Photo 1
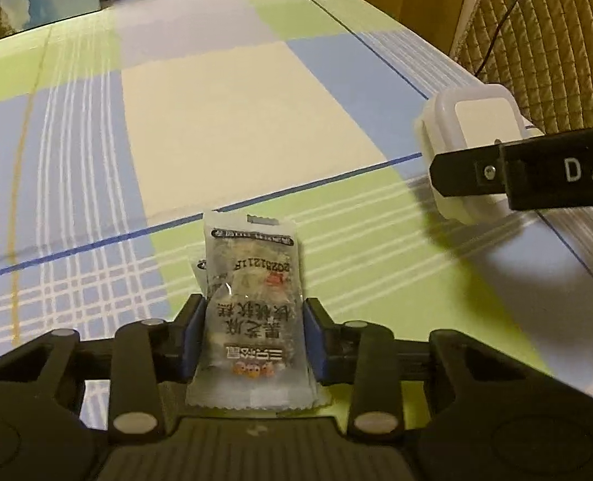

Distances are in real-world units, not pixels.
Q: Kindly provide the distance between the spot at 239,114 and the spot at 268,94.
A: Around 1.3 inches
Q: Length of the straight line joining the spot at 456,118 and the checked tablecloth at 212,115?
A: Around 6.3 inches
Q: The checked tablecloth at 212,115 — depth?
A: Around 10.2 inches
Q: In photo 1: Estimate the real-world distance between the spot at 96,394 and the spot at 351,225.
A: Around 5.8 inches
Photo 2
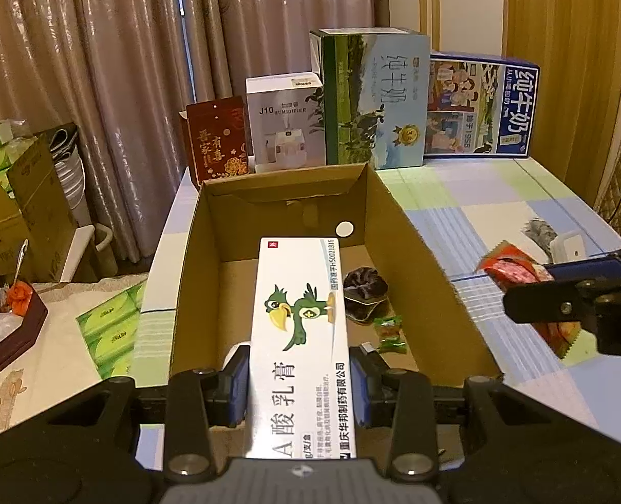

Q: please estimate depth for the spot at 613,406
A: Around 11.7 inches
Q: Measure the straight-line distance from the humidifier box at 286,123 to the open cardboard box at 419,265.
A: Around 16.6 inches
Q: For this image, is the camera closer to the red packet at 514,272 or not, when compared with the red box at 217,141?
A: Yes
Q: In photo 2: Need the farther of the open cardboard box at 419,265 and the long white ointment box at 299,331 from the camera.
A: The open cardboard box
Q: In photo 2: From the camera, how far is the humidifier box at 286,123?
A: Around 26.0 inches
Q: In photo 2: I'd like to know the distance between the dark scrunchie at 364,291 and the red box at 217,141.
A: Around 16.3 inches
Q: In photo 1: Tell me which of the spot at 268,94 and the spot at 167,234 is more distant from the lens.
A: The spot at 268,94
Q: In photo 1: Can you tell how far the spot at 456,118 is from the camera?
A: Around 6.7 inches
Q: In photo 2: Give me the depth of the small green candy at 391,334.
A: Around 16.0 inches
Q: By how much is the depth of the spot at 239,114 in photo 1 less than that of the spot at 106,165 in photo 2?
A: 48.3 inches
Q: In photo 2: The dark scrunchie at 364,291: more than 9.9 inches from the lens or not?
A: Yes
